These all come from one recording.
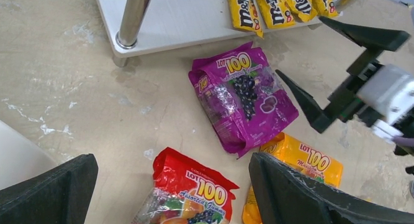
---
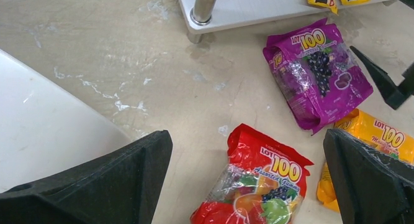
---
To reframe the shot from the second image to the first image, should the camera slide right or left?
Right
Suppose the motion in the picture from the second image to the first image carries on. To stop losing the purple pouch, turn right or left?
Left
